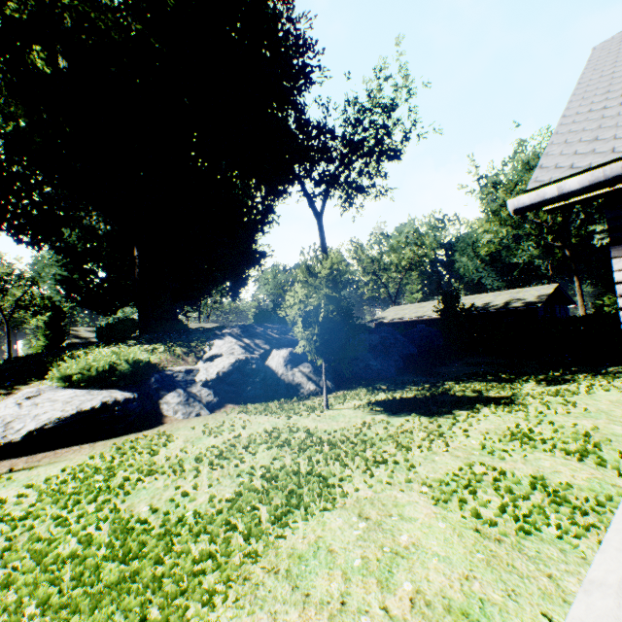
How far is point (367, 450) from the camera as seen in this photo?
6.04m

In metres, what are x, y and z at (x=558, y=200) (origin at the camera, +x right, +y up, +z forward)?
(2.22, 0.99, 2.79)

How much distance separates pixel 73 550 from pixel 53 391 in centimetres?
726

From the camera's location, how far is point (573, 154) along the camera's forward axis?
10.1 ft

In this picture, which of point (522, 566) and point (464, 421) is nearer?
point (522, 566)

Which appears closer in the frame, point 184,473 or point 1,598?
point 1,598

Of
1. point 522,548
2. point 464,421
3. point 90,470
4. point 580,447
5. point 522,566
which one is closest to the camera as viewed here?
point 522,566

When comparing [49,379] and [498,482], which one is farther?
[49,379]

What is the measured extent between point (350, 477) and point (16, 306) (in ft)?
199

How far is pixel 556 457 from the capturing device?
4.80m

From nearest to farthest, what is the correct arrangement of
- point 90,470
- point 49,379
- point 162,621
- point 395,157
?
1. point 162,621
2. point 90,470
3. point 49,379
4. point 395,157

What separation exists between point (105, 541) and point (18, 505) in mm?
2417

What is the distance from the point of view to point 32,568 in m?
3.31

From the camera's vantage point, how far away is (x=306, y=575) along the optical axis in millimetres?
2887

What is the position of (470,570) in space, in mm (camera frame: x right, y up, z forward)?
(1451, -2359, 2822)

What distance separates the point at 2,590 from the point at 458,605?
4207mm

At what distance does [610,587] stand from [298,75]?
24.1 m

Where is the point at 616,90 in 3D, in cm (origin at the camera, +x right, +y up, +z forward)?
(375, 270, 382)

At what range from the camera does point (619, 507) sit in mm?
2281

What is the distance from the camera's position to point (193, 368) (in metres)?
11.6

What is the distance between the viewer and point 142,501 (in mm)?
4660

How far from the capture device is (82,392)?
9062mm

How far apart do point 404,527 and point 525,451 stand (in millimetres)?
3113
